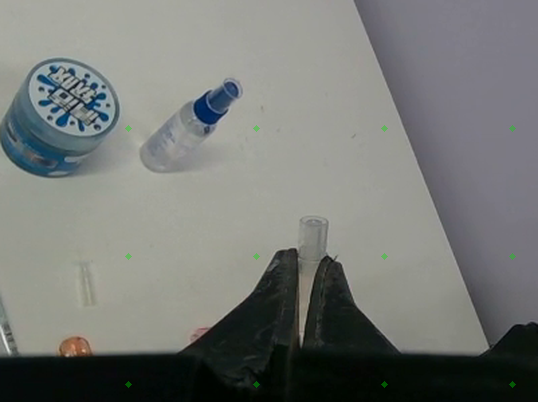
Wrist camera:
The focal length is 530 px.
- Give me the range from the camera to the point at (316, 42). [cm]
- Around 71.1 centimeters.
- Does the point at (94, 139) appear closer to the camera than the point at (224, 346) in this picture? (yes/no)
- No.
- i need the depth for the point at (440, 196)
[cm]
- Around 79.2 centimeters.
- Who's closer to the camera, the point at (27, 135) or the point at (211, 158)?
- The point at (27, 135).
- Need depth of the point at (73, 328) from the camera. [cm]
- Around 39.5 centimeters.
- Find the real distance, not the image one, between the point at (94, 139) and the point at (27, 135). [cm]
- Around 4.3 centimeters.
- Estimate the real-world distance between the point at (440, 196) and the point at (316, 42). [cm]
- Around 30.0 centimeters.
